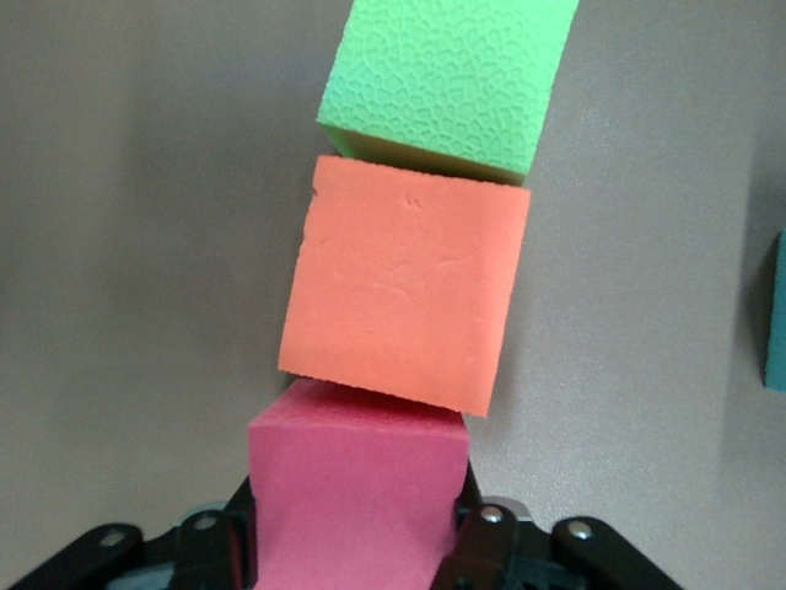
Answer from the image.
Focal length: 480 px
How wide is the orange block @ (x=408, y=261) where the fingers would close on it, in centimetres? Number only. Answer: 5.8
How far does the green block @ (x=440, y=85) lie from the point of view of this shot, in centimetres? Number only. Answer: 12.8
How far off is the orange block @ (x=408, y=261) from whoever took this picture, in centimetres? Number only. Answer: 12.7
